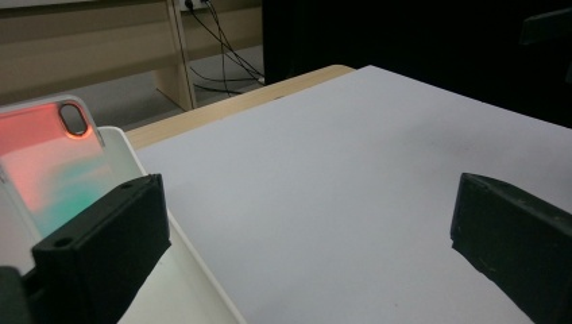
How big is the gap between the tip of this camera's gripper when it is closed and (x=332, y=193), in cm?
23.5

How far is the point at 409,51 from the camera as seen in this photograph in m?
1.027

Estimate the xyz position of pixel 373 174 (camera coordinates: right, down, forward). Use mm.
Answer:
(110, 16, 369)

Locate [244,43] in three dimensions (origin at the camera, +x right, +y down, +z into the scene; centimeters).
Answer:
(-26.2, -76.1, 188.0)

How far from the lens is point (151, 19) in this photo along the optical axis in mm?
1514

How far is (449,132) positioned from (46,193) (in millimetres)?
508

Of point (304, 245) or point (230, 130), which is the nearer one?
point (304, 245)

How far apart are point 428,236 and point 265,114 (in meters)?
0.309

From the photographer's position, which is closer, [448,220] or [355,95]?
[448,220]

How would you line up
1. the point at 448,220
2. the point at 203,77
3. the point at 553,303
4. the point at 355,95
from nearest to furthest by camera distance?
1. the point at 553,303
2. the point at 448,220
3. the point at 355,95
4. the point at 203,77

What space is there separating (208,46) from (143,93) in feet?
2.469

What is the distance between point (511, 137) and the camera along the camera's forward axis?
43.2 centimetres

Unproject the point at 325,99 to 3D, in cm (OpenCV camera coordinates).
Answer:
(7.4, -11.6, 54.1)

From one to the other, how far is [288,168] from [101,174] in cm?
20.6

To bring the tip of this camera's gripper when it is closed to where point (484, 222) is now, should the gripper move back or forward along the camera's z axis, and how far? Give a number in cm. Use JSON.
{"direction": "back", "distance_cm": 3.7}

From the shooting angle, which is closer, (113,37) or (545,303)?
(545,303)

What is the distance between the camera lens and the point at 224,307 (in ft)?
0.484

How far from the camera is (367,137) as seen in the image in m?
0.440

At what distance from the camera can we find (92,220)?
0.064 m

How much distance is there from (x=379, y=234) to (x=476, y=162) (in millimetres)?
198

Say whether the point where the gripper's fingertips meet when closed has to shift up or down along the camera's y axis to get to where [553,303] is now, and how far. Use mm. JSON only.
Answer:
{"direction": "down", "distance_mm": 22}

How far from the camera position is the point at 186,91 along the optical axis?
5.914 feet

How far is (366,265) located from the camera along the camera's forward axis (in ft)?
0.876

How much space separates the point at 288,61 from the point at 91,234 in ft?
5.320

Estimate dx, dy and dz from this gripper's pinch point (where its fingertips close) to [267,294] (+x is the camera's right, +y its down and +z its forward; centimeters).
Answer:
(-2.4, 10.3, 13.0)

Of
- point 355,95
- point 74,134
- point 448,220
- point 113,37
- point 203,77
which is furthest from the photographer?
point 203,77

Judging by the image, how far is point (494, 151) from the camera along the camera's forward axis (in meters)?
0.406
